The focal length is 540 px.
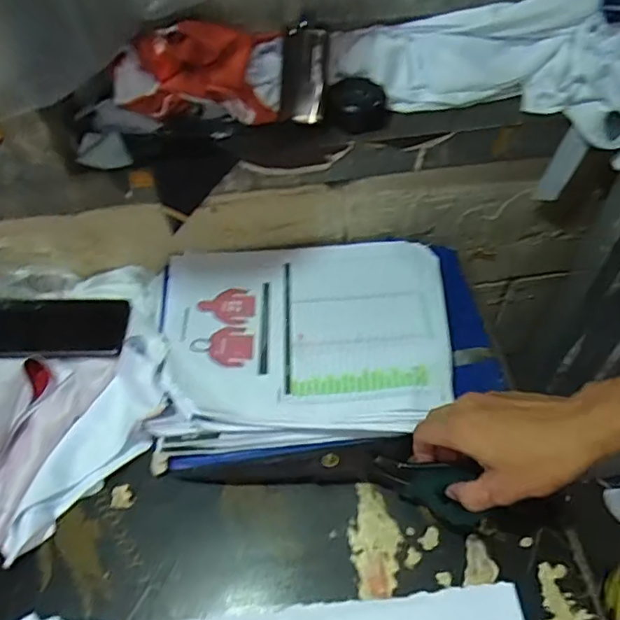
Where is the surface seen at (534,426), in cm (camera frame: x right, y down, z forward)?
(16.6, 8.6, 40.1)

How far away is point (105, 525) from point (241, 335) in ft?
0.712

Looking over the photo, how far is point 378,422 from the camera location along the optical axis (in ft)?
1.654

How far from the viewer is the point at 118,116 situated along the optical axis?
1.773ft

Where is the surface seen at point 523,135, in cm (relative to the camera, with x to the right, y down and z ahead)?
(21.8, -17.8, 55.2)

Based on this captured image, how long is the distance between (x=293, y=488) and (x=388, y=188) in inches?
12.87

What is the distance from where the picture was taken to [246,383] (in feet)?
1.733

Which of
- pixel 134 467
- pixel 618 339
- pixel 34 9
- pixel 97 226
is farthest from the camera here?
pixel 618 339

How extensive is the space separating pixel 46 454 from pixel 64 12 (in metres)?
0.379

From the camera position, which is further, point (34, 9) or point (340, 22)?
point (340, 22)

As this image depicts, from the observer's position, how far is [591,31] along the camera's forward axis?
512 mm

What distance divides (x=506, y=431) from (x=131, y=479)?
343mm

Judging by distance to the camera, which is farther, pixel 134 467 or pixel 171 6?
pixel 134 467

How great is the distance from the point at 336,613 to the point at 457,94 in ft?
1.616

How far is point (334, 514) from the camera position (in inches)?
19.15

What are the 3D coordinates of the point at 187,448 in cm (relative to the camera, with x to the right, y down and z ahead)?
(-11.6, 13.0, 51.1)

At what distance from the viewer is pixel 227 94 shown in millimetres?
525

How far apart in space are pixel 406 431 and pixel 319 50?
1.222 feet

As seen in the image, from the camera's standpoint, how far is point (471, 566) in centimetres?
45.3

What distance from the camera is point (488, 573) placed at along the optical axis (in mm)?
448

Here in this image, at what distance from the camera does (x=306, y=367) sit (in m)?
0.539

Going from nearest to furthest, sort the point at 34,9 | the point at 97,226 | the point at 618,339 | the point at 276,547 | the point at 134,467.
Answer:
the point at 34,9 → the point at 276,547 → the point at 134,467 → the point at 97,226 → the point at 618,339

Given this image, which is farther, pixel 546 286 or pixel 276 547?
pixel 546 286
